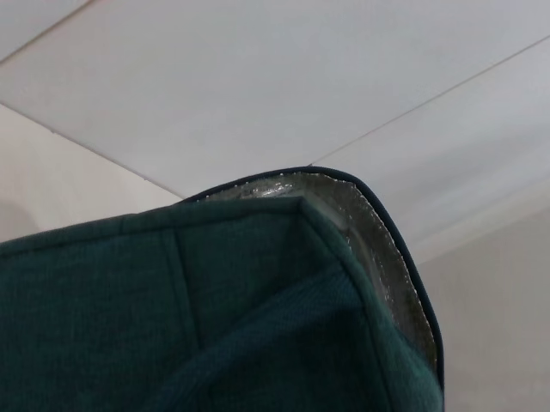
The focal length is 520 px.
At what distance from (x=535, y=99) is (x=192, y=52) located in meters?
0.55

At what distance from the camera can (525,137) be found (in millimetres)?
881

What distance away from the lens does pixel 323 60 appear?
47.6 centimetres

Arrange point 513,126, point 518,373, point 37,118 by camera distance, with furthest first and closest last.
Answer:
point 518,373 > point 513,126 > point 37,118

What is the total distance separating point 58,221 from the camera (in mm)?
381

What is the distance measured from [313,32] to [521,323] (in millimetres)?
1393

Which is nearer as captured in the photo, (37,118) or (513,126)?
(37,118)

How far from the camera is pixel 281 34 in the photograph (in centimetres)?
42.3

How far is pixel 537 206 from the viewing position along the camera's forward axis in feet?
4.80

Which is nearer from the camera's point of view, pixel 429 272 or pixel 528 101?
pixel 528 101

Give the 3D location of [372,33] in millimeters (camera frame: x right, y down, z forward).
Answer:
(91, -155, 467)

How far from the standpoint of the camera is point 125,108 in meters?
0.44

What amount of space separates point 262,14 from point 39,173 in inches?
8.00

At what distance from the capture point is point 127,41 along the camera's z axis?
1.223 feet

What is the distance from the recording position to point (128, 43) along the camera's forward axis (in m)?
0.37

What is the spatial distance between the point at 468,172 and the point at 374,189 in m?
0.22

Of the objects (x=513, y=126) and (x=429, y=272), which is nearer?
(x=513, y=126)

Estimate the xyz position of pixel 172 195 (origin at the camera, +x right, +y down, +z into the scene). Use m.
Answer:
(-0.112, -0.016, 0.601)

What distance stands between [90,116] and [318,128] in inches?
10.08

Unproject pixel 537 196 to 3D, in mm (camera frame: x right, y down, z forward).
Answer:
(679, -32, 1341)

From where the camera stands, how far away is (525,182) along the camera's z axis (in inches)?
45.75

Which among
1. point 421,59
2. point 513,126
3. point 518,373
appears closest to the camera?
point 421,59

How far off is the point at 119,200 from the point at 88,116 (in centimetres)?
8.7
